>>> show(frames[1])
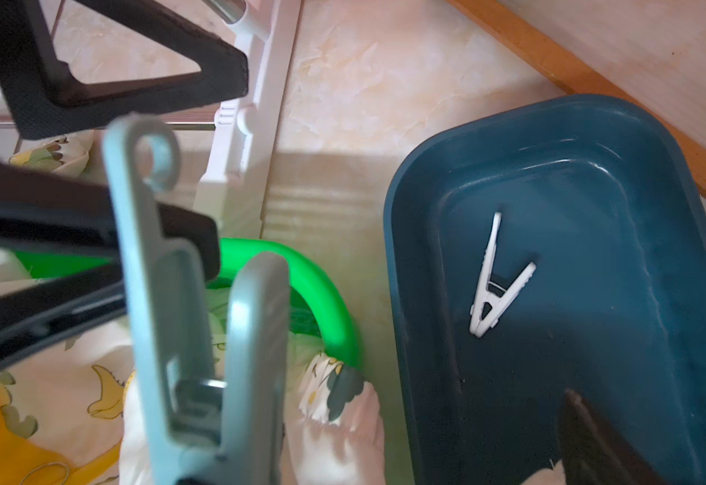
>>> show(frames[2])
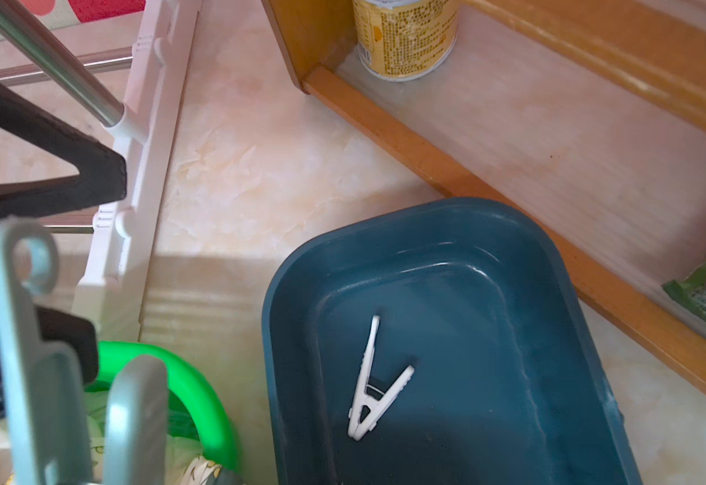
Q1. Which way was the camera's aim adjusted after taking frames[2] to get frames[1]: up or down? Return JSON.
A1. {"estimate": "down"}

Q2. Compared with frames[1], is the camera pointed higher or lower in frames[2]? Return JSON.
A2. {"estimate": "higher"}

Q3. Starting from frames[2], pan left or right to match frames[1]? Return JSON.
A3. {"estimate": "left"}

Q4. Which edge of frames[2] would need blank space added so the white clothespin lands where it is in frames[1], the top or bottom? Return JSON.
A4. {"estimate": "bottom"}

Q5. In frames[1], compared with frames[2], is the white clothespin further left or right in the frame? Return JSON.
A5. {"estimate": "right"}

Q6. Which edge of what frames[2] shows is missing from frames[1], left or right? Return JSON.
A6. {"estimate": "right"}

